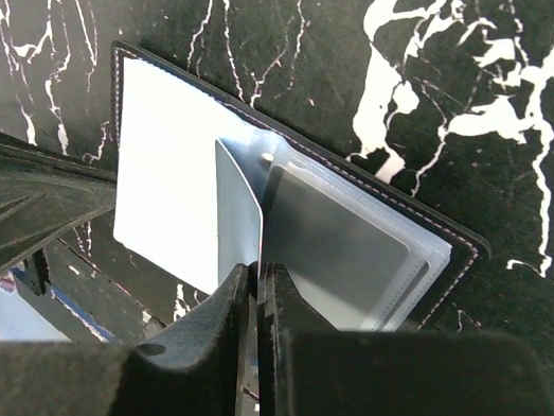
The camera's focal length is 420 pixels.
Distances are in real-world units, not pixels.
dist pixel <157, 99> to pixel <305, 67>: 6.1 cm
pixel <305, 67> distance to camera: 13.3 cm
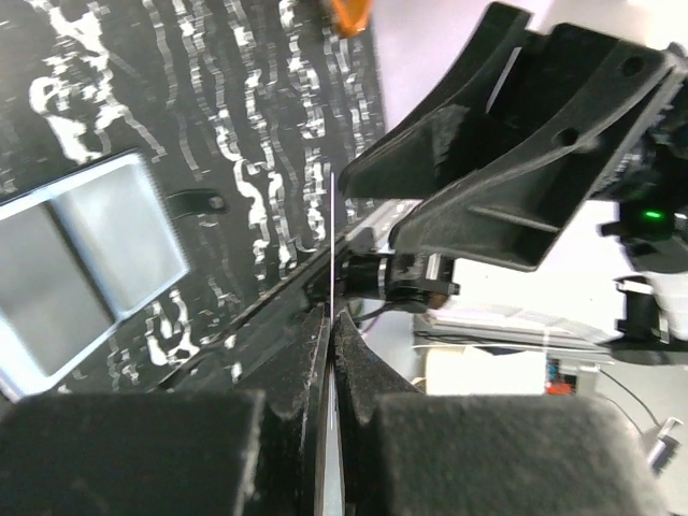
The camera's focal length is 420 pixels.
dist pixel <330, 230> to pixel <184, 238>: 23.8 cm
pixel <184, 238> distance to camera: 33.4 cm
